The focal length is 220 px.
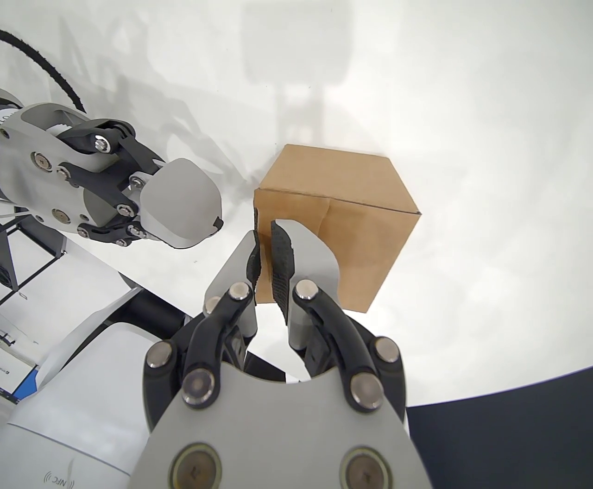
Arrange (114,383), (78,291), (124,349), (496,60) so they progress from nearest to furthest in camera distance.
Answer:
(496,60) → (114,383) → (124,349) → (78,291)

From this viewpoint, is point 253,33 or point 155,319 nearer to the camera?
point 253,33

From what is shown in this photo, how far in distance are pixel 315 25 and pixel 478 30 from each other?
0.305 feet

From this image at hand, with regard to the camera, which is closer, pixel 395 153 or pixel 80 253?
pixel 395 153

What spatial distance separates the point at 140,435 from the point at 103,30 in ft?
1.650

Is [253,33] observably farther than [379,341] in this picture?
Yes

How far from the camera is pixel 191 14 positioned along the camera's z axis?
0.442 feet

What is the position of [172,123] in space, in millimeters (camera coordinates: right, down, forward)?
(-94, -96, 184)

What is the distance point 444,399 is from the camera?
36.1 centimetres

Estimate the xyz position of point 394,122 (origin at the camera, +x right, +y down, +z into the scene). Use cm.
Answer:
(7.6, -8.0, 14.8)

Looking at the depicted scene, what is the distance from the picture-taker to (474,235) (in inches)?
7.12

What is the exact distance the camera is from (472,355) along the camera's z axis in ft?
0.902

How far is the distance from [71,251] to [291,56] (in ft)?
5.698

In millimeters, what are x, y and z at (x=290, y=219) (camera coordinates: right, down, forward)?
(3, -10, 125)

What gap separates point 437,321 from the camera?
0.253 meters

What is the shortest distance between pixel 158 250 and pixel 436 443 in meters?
1.108

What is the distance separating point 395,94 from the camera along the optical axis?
13.8 centimetres

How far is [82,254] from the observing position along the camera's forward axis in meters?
1.301

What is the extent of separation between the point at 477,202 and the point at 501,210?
0.070 ft

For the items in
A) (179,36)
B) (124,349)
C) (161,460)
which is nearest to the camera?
(161,460)

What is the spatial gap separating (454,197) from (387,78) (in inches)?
4.07

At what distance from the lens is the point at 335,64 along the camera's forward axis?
0.446 ft

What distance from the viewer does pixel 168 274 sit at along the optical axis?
31.5 centimetres
